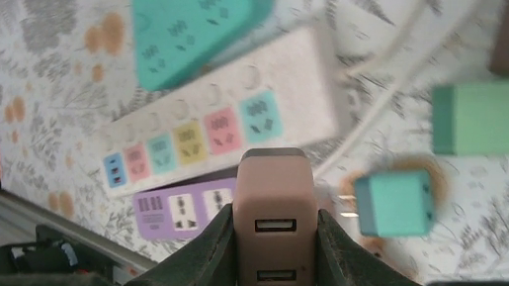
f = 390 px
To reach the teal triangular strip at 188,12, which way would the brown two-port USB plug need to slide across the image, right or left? left
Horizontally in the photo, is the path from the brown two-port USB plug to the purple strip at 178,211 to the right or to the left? left
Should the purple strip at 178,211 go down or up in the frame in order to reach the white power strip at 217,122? up
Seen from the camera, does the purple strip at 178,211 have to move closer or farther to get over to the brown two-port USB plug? closer
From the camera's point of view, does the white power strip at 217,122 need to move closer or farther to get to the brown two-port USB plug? closer
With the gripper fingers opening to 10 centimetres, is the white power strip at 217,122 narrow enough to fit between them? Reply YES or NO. YES
